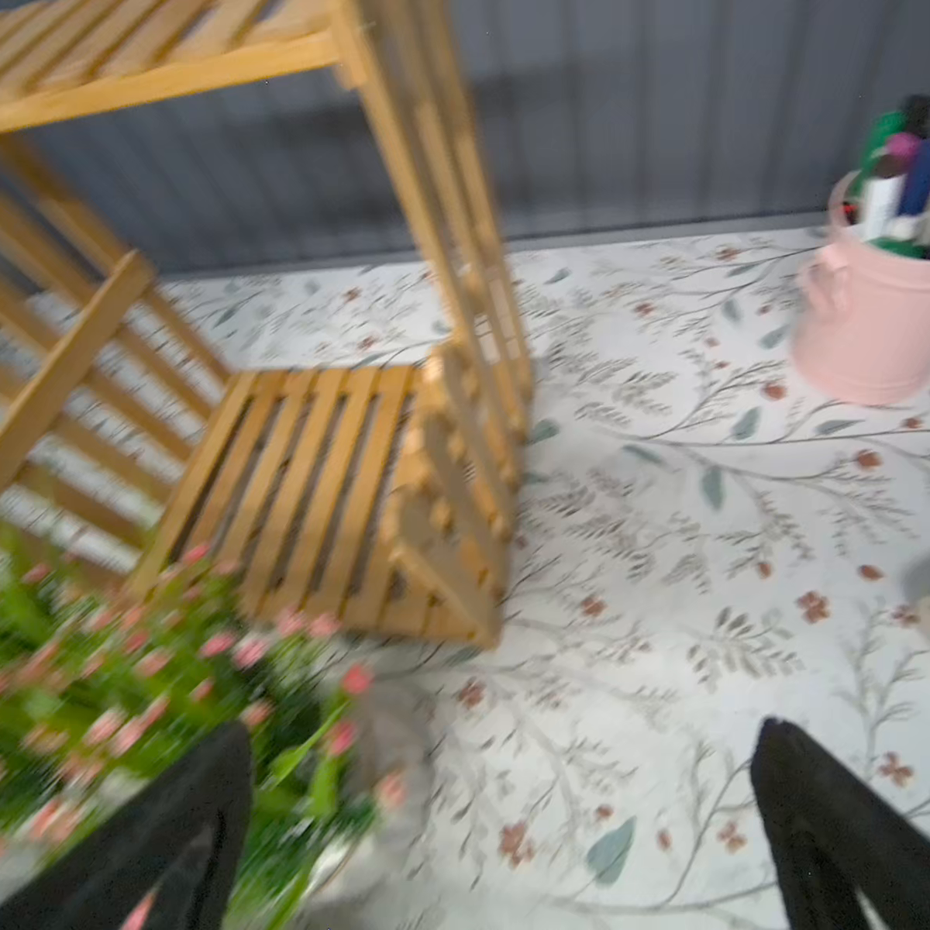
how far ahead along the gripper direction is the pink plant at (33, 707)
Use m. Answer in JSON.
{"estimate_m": 0.084}
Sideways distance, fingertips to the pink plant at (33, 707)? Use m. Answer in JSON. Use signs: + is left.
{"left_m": 0.199}
